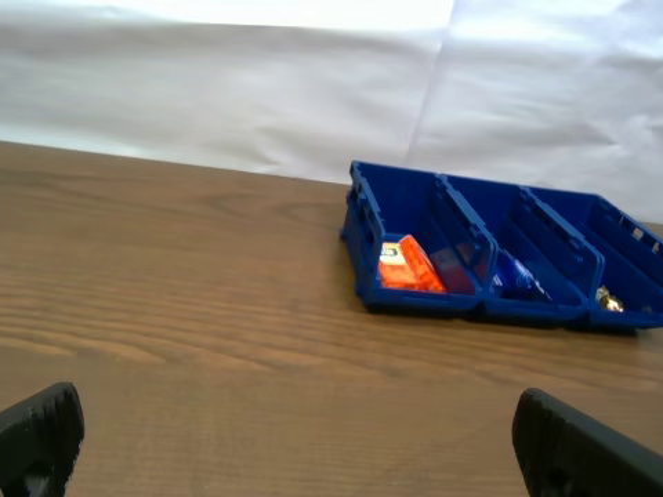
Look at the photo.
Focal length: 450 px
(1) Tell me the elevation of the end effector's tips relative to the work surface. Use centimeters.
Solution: The drop is 16.6 centimeters.
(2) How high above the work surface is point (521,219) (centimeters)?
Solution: Its height is 5.8 centimeters.
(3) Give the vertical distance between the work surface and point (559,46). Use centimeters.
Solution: It's 21.7 centimeters up.
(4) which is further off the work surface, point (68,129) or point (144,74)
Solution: It's point (144,74).
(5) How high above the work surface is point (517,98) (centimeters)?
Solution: Its height is 15.2 centimeters.
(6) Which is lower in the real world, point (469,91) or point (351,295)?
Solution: It's point (351,295).
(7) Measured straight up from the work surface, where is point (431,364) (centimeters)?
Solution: It's 0.0 centimeters up.
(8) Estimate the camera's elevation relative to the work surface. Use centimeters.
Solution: It's 24.7 centimeters up.
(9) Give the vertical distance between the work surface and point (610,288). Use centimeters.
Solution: Its height is 2.1 centimeters.
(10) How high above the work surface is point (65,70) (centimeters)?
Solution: Its height is 10.2 centimeters.
